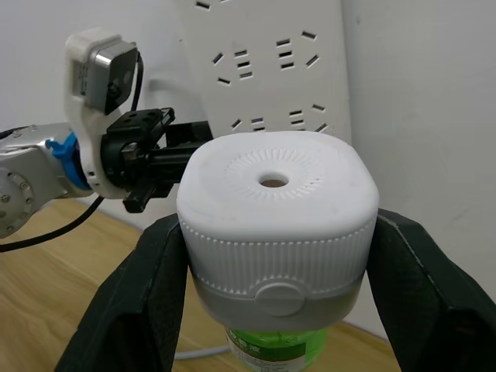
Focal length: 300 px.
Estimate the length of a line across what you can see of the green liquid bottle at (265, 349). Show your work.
Physical size ≈ 3.4 cm
Opposite edges: (231, 349), (322, 349)
Size in the image = 322 − 231 = 91 px
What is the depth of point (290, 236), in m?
0.070
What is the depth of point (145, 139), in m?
0.197
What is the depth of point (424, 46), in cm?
17.5
